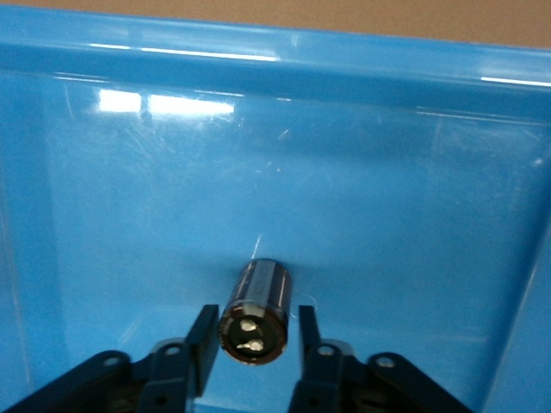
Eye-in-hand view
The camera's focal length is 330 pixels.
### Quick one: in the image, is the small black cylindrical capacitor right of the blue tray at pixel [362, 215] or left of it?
left

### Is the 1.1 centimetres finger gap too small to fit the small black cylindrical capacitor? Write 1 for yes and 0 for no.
1

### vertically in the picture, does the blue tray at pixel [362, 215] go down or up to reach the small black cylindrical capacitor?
down

